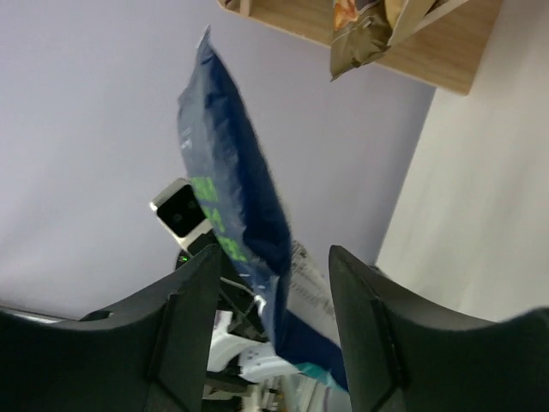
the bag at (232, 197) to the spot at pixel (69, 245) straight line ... 76.1 cm
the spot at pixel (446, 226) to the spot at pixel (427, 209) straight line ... 7.0 cm
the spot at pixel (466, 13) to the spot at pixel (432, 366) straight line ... 70.6 cm
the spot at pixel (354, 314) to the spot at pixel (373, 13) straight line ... 41.7 cm
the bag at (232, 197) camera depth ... 13.7 cm
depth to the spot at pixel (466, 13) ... 57.6 cm
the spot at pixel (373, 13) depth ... 40.6 cm
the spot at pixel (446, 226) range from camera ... 57.5 cm
